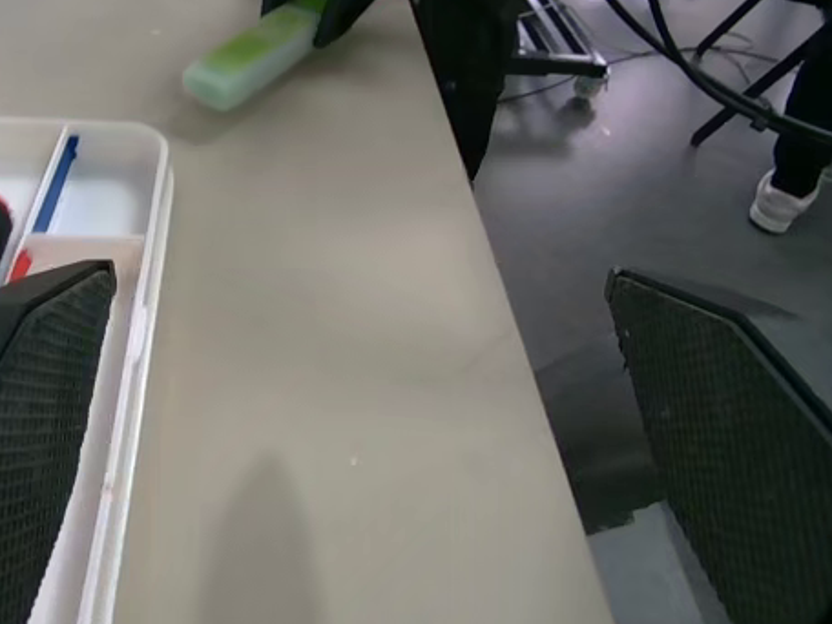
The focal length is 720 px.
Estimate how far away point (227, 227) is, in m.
0.259
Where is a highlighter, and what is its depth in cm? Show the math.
Location: (250, 55)
Edges: (252, 27), (283, 74)
Span in pixels = √((283 − 252)² + (74 − 27)²) = 56 px
Real span ≈ 2.6 cm
Depth = focal length × real span / span in pixels = 720 × 2.6 / 56 = 33.4 cm
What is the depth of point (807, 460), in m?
0.063
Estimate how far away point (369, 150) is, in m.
0.307
